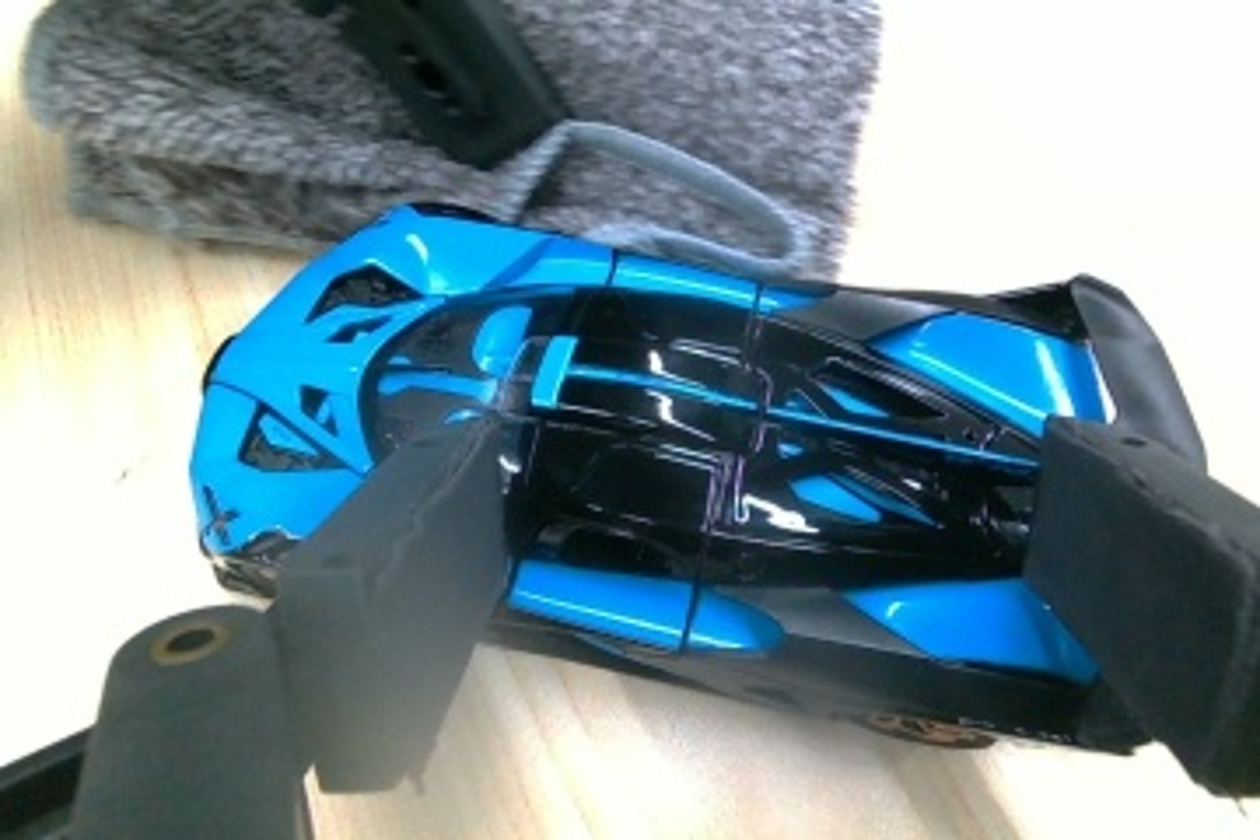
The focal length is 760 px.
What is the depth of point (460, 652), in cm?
8.1
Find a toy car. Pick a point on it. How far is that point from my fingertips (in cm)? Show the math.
Where the fingertips would meet: at (759, 463), depth: about 11.2 cm
Toy car: at (775, 432), depth: about 10.3 cm
Forward = object depth - fingertip depth = 10.3 - 11.2 = -0.9 cm
Right of the fingertips: about 0.1 cm
Down from the fingertips: about -0.5 cm
Distance = sqrt(forward^2 + right^2 + down^2) = sqrt((-0.9)^2 + 0.1^2 + (-0.5)^2) = 1.0 cm
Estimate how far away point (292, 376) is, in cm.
11.8
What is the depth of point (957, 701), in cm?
9.4
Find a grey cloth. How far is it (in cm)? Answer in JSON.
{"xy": [239, 131], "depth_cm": 13.5}
